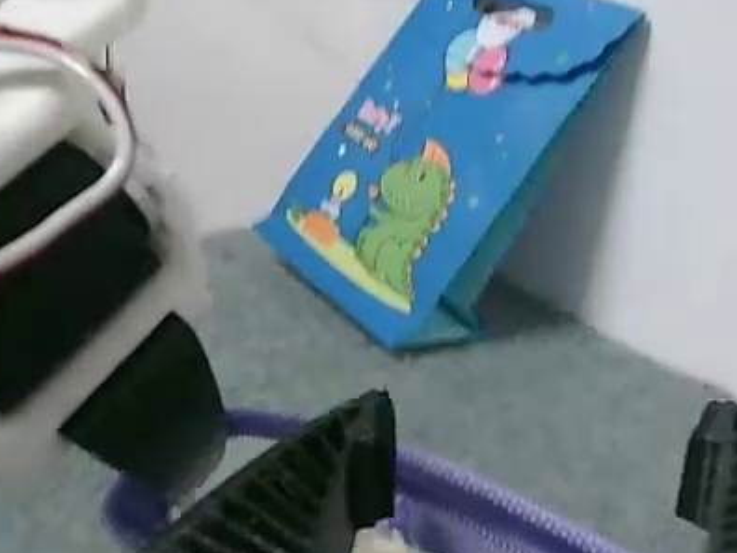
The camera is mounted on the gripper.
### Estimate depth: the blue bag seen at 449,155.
536 millimeters

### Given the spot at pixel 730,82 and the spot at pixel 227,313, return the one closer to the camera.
the spot at pixel 730,82

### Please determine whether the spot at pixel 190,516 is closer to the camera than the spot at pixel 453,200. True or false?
true

